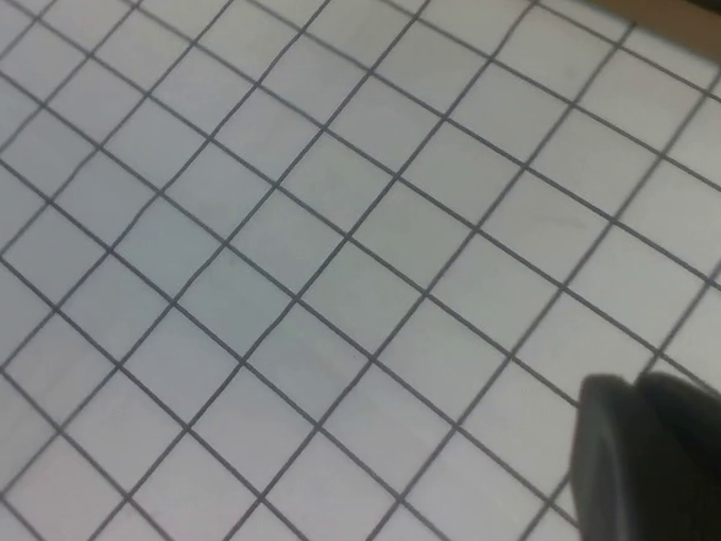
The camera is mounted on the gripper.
Tell me how far into the scene point (496, 118) sits, measured from the camera. Tell me briefly. Answer: 38.0 cm or so.
how far between point (703, 85) and point (10, 240)
Tell me briefly. Answer: Around 36.4 cm, point to point.
Where along the depth axis is point (56, 384), counting from the camera? Tell me briefly. Answer: The depth is 36.7 cm.
